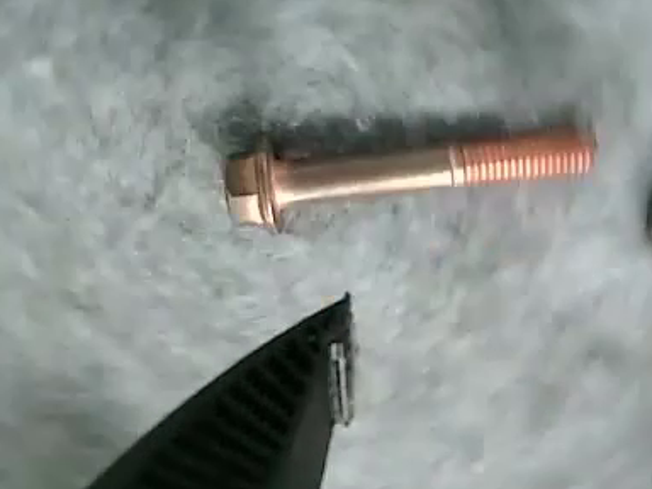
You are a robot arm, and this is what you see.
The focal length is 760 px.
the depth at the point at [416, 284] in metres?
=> 0.174 m
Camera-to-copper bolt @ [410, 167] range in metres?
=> 0.159 m
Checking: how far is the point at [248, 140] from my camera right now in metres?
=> 0.163 m
